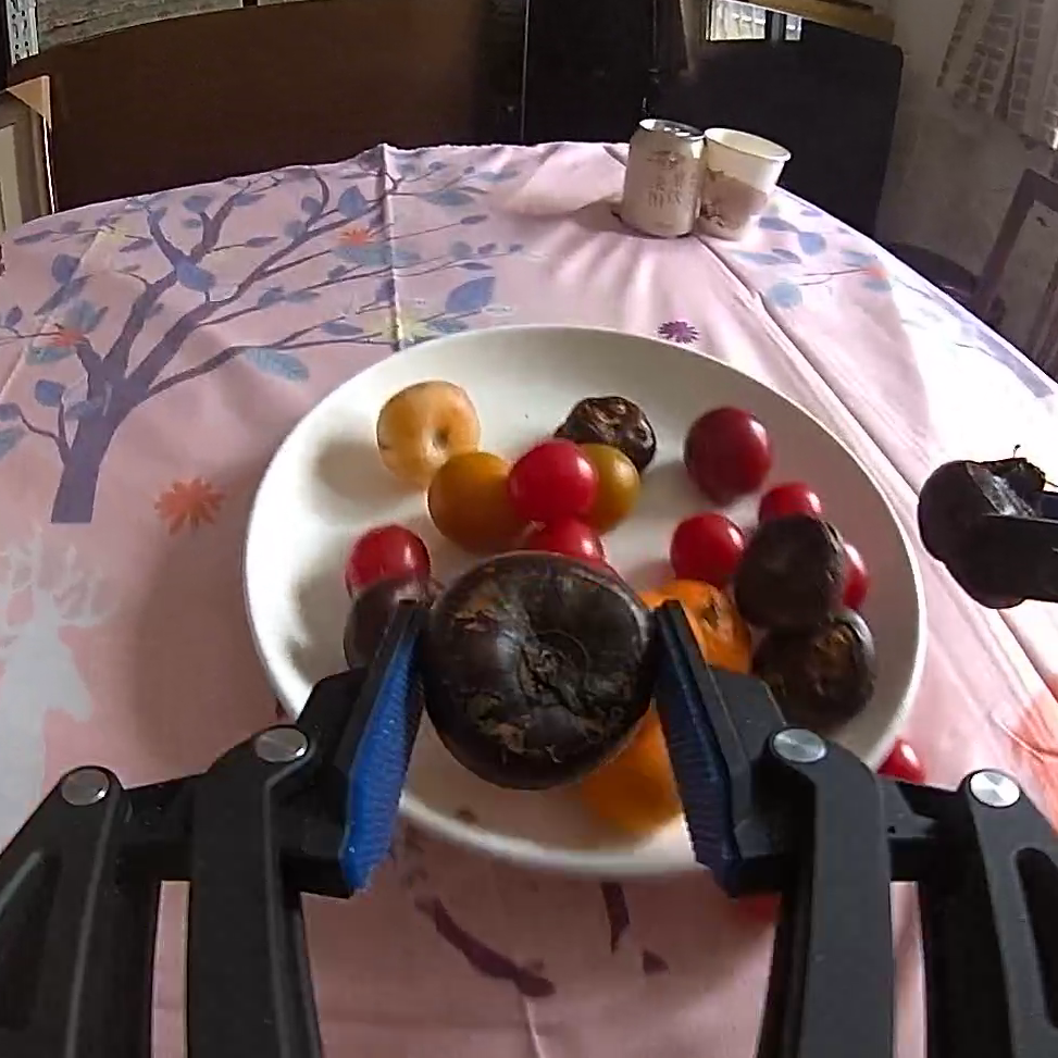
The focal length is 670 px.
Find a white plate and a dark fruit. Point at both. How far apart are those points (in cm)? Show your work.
White plate: at (320, 523), depth ~ 25.1 cm
Dark fruit: at (537, 675), depth ~ 10.3 cm
Gap in the image plane ~ 8.6 cm
Depth gap = 25.1 - 10.3 = 14.8 cm
Distance = sqrt(gap in the image plane**2 + depth gap**2) = sqrt(8.6**2 + 14.8**2) = 17.1 cm
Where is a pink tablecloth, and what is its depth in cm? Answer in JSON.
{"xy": [135, 414], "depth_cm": 30.8}
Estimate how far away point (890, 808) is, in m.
0.07
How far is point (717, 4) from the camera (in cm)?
106.7
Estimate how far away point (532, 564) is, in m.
0.11
